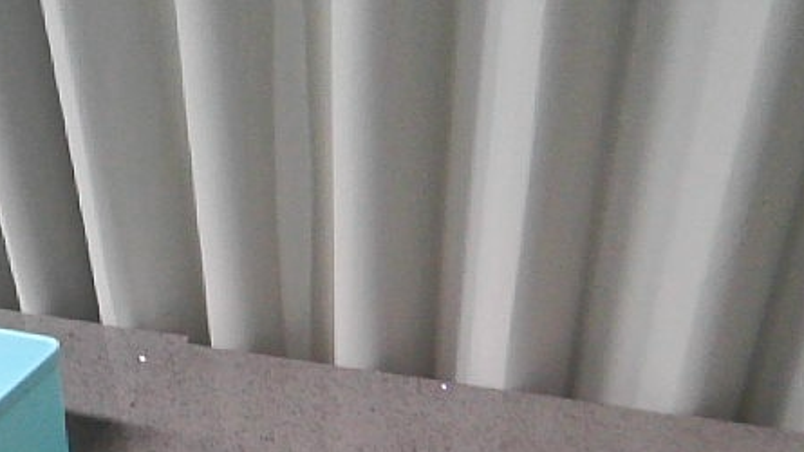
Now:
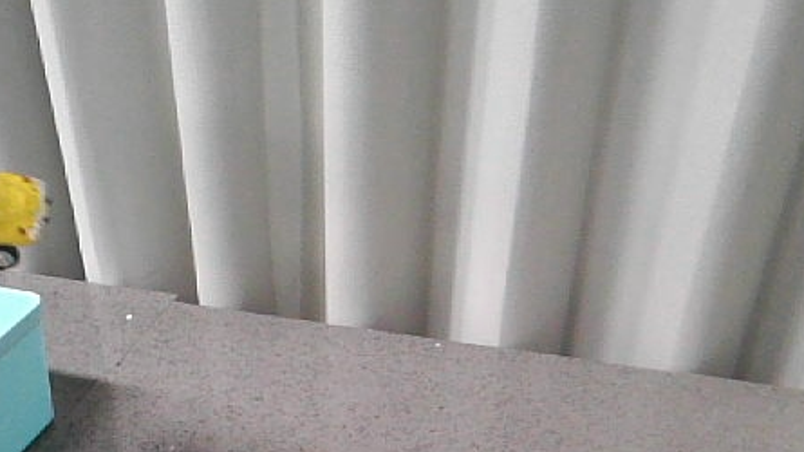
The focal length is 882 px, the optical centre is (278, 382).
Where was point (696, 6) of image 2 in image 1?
[689, 65]
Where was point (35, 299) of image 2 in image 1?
[54, 343]
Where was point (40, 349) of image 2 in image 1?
[57, 391]
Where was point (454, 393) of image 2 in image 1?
[460, 434]
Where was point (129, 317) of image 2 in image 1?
[142, 358]
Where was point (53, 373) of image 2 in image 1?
[68, 413]
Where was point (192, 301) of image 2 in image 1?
[203, 343]
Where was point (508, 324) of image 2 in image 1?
[513, 368]
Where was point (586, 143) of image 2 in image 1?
[585, 194]
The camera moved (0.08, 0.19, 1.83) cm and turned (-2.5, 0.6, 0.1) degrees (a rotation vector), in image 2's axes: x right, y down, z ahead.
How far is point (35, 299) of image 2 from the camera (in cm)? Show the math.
Match in image 1: (54, 343)
Lens distortion: small
Without the rotation = (54, 343) rotated by (2.5, -0.6, -0.1) degrees = (43, 305)
Disparity in x = 43 - 35 = 8 px, too small to triangulate
Depth by eye ≈ 61.0 cm
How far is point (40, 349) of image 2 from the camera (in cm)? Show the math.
Match in image 1: (57, 391)
Lens distortion: small
Without the rotation = (57, 391) rotated by (2.5, -0.6, -0.1) degrees = (47, 353)
Disparity in x = 47 - 40 = 7 px, too small to triangulate
Depth by eye ≈ 62.1 cm
